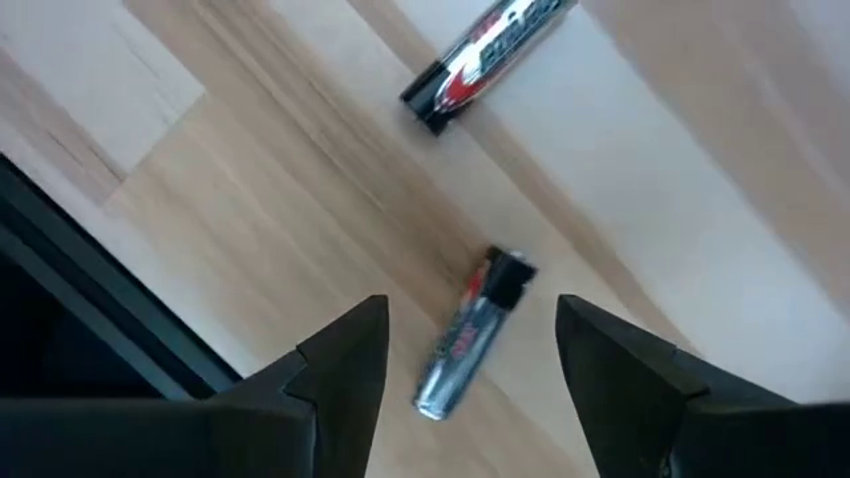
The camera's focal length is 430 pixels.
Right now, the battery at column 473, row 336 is 1.1 centimetres from the gripper tips.
